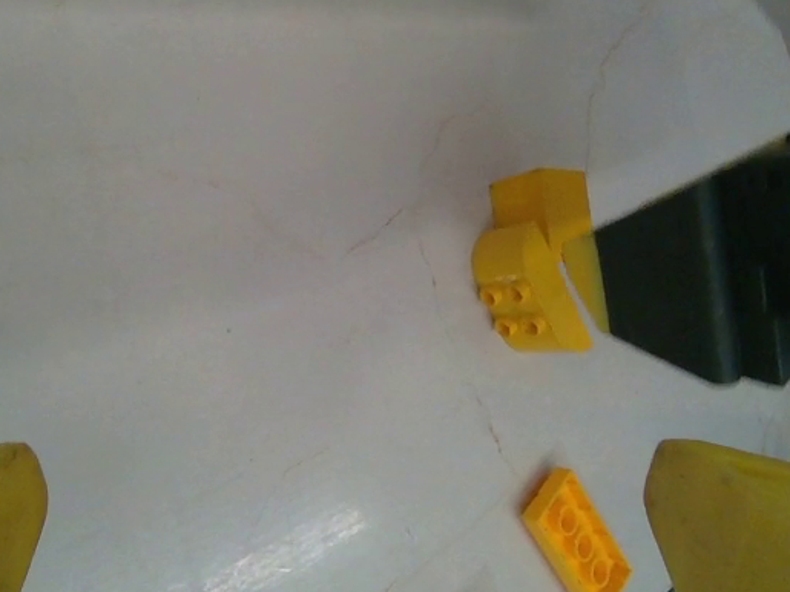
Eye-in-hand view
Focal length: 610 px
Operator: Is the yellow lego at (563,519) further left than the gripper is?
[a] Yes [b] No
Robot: [b]
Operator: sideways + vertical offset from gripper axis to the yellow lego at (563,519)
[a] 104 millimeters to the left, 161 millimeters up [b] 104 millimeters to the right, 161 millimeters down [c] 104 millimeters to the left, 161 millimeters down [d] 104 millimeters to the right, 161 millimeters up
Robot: [b]
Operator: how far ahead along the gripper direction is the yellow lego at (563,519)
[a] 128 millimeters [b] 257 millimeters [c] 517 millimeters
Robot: [a]
